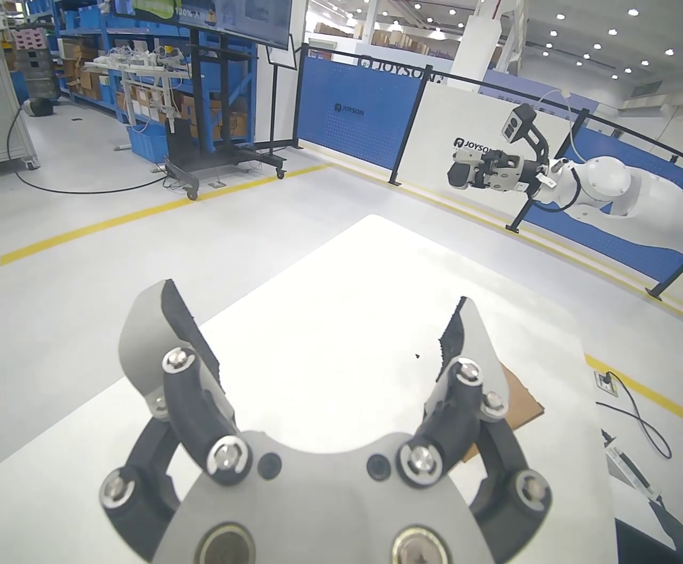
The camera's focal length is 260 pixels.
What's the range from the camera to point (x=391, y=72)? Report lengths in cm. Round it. 257
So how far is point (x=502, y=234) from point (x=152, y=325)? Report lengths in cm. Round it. 312
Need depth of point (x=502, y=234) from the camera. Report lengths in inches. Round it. 100
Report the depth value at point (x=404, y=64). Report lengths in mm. 2493
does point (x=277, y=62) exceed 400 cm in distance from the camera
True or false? false
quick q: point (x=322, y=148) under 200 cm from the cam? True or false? false
